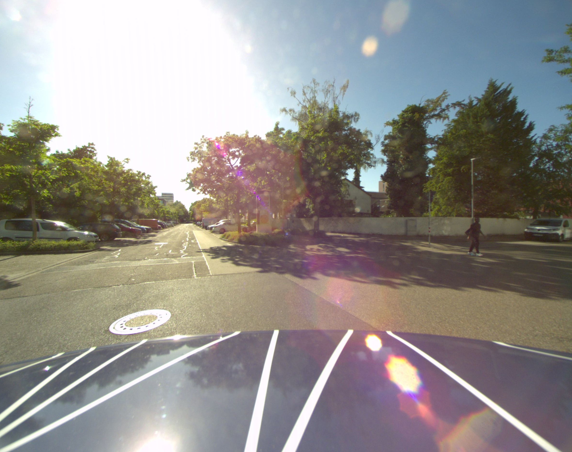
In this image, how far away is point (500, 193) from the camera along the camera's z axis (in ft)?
73.2

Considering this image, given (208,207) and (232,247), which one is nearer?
(232,247)

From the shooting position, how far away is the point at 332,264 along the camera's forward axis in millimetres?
8568

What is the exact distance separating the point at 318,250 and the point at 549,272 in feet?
27.7

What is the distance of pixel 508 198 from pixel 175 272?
102ft

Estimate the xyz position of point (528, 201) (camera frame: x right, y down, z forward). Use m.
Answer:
(25.66, -2.67, 24.35)

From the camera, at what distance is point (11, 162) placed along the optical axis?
8.24 metres

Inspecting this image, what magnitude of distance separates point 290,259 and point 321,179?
7276 mm

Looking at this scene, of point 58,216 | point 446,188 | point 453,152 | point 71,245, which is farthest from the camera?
point 58,216

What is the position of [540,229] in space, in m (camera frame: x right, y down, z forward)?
(20.33, 0.30, 18.50)

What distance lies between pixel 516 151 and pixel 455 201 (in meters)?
6.62

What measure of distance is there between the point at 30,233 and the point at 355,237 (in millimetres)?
20585

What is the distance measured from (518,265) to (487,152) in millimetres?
20143

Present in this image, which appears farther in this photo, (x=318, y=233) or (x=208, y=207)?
(x=208, y=207)

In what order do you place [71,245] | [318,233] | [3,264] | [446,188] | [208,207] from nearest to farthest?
[3,264] < [71,245] < [318,233] < [446,188] < [208,207]

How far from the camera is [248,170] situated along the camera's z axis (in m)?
15.3

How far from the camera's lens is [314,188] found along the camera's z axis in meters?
16.3

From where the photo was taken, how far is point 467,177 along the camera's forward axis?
75.1 feet

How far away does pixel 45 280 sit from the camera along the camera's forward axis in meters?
6.03

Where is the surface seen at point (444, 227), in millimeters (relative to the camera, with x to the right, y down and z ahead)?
(13750, 110, 19729)

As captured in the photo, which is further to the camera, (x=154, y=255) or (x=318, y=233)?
(x=318, y=233)

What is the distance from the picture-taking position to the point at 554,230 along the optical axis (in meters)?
17.9

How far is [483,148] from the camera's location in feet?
75.9
